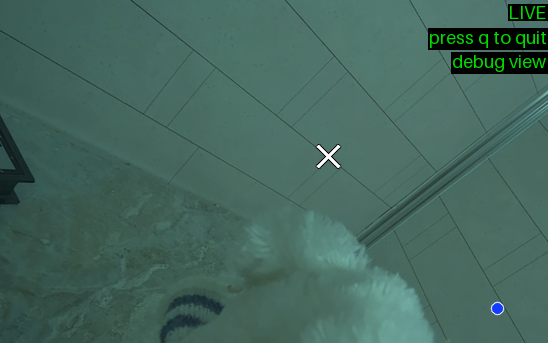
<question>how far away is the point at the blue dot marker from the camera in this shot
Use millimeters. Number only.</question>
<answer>688</answer>
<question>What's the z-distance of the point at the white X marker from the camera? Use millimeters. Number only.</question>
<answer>786</answer>
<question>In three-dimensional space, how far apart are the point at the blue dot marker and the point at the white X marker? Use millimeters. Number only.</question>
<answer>436</answer>
